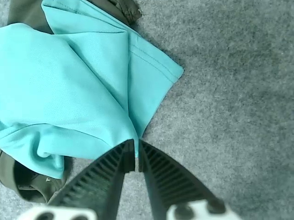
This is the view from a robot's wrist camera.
Operator: From this vantage point, how far off is the spot at (49, 46)? Roughly is fine.
Robot: 6 inches.
Operator: Tell me which of the spot at (132, 94) and the crumpled turquoise shirt at (69, 87) is more distant from the lens.
Robot: The spot at (132, 94).
Operator: From where the camera sits, does the dark olive garment at (27, 183) lie nearer than the spot at (82, 57)?
Robot: No.
Operator: What's the camera's distance to the spot at (197, 201)? Roughly is fine.
Robot: 3 inches.
Operator: Need the farther of the spot at (117, 135) and the spot at (223, 176) from the camera.
Robot: The spot at (223, 176).
Operator: Could you estimate how far the spot at (48, 21) is from the camera? Roughly is fine.
Robot: 7 inches.
